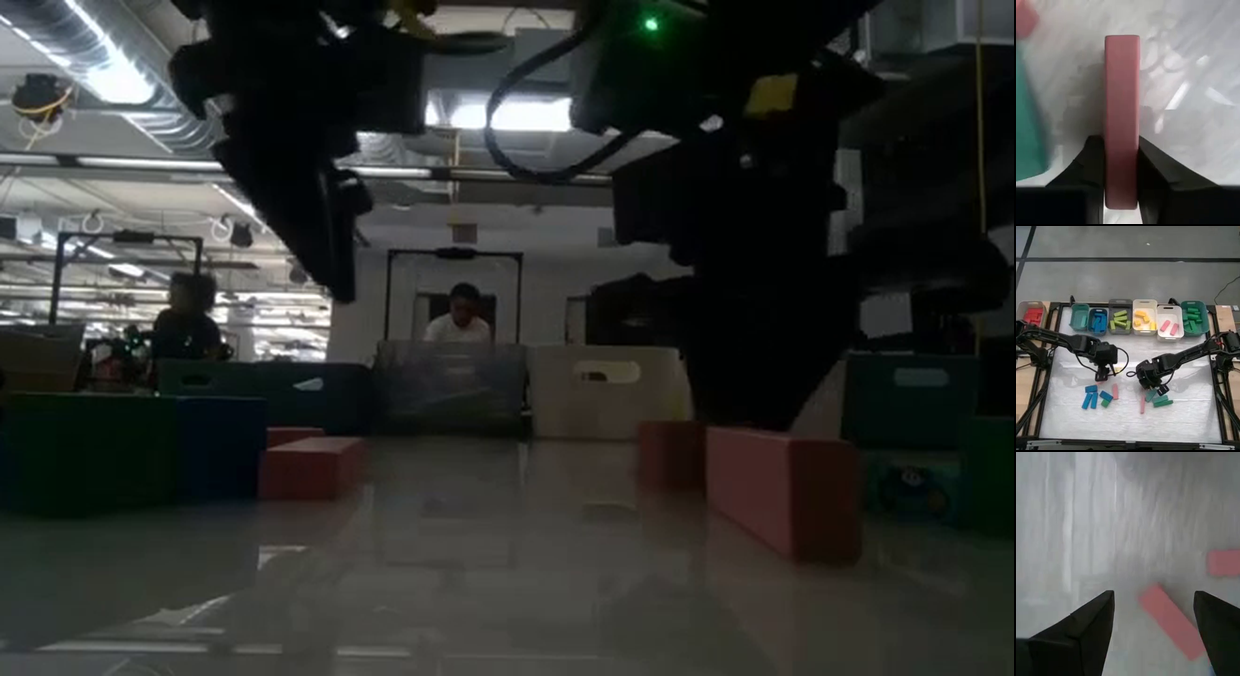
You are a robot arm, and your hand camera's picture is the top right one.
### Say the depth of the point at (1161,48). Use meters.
The point at (1161,48) appears at a camera distance of 0.112 meters.

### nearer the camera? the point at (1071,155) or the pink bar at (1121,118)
Between the point at (1071,155) and the pink bar at (1121,118), the one that comes first in depth is the pink bar at (1121,118).

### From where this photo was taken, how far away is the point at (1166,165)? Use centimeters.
The point at (1166,165) appears at a camera distance of 7.5 centimeters.

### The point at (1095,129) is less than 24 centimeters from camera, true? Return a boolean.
true

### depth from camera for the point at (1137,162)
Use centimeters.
The distance between the lens and the point at (1137,162) is 8.6 centimeters.

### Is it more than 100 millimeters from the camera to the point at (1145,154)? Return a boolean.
false

